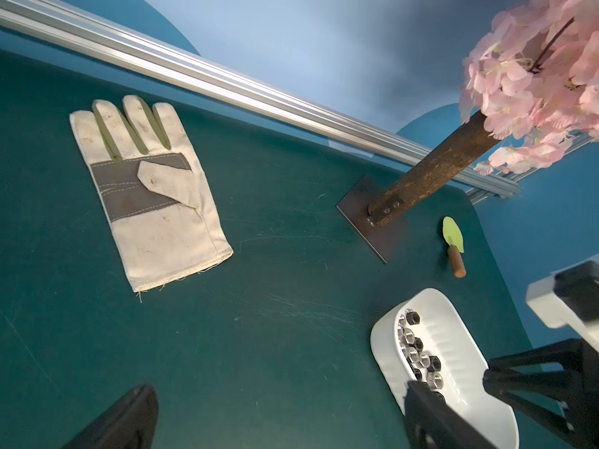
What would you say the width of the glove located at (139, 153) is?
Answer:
Somewhere near 5.0 in.
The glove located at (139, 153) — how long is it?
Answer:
Best guess, 8.7 in.
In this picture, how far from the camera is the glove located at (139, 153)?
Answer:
13.1 in, roughly.
